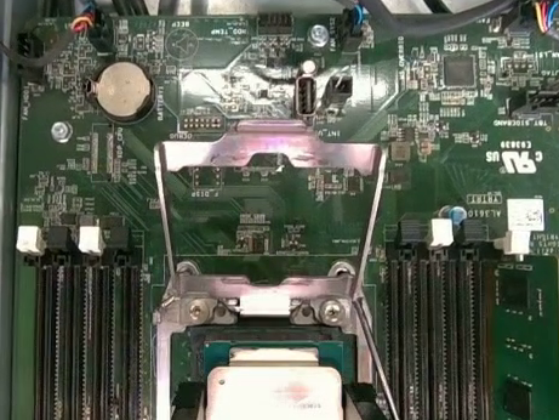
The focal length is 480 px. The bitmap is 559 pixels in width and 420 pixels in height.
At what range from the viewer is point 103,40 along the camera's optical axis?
16.7 centimetres

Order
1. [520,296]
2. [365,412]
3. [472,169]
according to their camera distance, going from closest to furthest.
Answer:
[365,412] → [520,296] → [472,169]

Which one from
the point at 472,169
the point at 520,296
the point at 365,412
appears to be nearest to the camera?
the point at 365,412

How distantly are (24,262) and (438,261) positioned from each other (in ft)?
0.46

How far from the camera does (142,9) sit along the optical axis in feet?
0.62

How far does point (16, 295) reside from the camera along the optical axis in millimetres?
165

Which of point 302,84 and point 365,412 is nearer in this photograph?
point 365,412

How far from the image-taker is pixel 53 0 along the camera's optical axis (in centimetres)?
18.9

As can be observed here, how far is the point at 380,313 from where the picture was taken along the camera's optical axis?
0.17m

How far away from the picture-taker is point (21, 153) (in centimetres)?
17.0

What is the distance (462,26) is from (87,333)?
0.17m

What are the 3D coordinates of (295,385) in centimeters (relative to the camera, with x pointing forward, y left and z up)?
(15.4, -0.5, -5.6)

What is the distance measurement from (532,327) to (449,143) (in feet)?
0.22

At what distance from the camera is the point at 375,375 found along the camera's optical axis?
0.556 feet

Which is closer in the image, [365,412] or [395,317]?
[365,412]

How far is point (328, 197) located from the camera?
0.574 feet

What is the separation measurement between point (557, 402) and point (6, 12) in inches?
8.59

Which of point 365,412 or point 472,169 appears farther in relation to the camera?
point 472,169

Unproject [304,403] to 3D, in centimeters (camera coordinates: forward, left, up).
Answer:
(15.4, -0.8, -6.2)

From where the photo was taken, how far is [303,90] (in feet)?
0.55

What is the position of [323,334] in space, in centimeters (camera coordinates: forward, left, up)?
(16.3, -1.5, -4.2)

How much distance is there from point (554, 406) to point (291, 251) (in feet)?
0.30

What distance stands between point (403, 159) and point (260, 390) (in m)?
0.09
